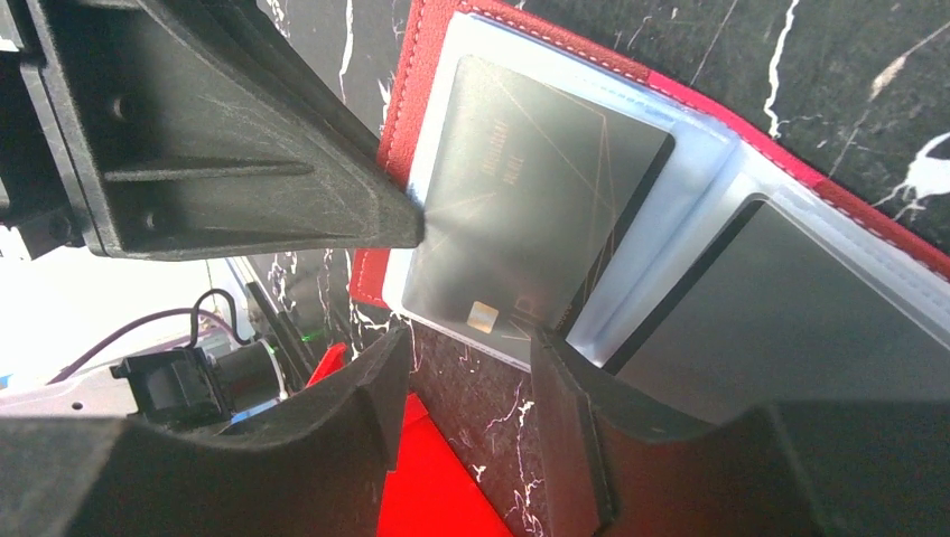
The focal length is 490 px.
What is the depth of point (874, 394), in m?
0.10
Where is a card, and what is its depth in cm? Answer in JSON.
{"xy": [549, 162], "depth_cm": 11.7}
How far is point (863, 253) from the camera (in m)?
0.10
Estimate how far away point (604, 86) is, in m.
0.10
